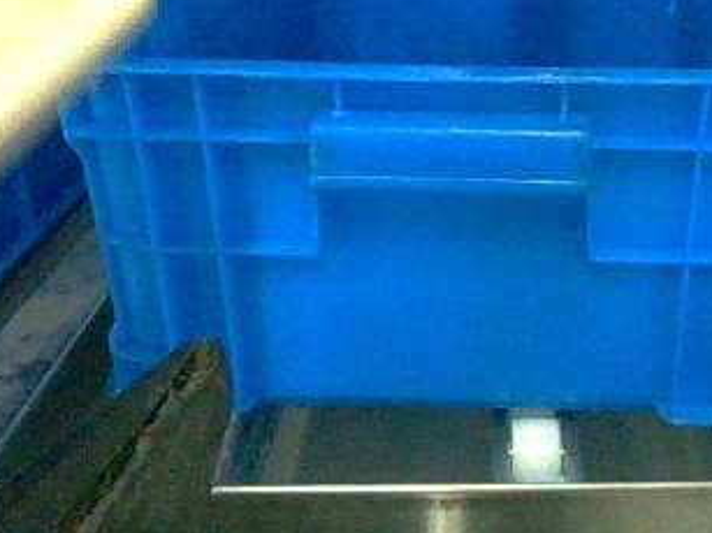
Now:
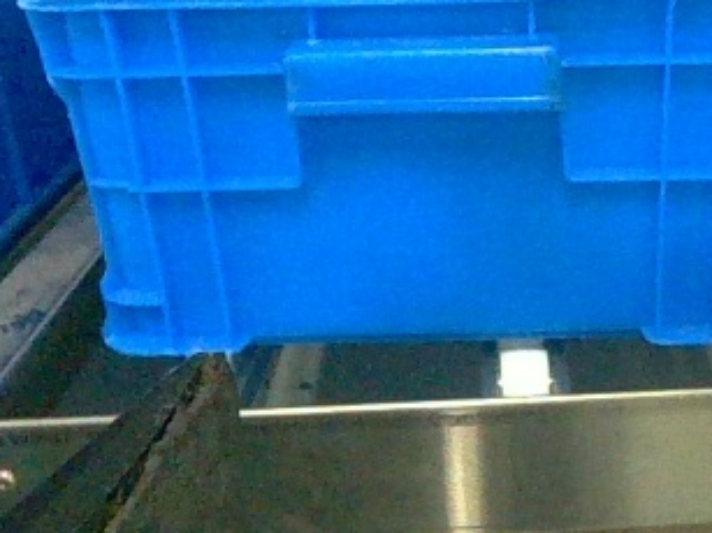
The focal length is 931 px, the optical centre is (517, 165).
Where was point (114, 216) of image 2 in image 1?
[126, 273]
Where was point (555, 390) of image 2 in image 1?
[566, 463]
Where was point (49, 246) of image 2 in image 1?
[55, 284]
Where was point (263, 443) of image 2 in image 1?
[261, 519]
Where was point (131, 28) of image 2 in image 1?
[152, 90]
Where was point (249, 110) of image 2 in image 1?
[269, 177]
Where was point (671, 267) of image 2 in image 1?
[689, 347]
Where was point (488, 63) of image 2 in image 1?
[518, 148]
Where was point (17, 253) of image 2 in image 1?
[20, 285]
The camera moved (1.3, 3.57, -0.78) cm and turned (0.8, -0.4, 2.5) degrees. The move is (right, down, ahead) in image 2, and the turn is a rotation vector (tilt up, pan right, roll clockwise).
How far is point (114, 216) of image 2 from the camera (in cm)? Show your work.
Same point in image 1: (126, 273)
Lens distortion: small
Corrected for the turn = (126, 273) rotated by (-0.8, 0.4, -2.5) degrees = (138, 303)
Disparity in y = 303 - 216 = 87 px
Pixels from centre = 303 - 165 = 138 px
Depth = (focal length * move down - pixels from centre * move ahead) / disparity = (931 * 3.57 - 138 * (-0.78)) / 87 = (3323.67 - (-107.64)) / 87 = 3431.31 / 87 = 39.4 cm
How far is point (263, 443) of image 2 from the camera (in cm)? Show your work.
Same point in image 1: (261, 519)
Lens distortion: small
Corrected for the turn = (261, 519) rotated by (-0.8, 0.4, -2.5) degrees = (283, 544)
Disparity in y = 544 - 443 = 101 px
Pixels from centre = 544 - 165 = 379 px
Depth = (focal length * move down - pixels from centre * move ahead) / disparity = (931 * 3.57 - 379 * (-0.78)) / 101 = (3323.67 - (-295.62)) / 101 = 3619.29 / 101 = 35.8 cm
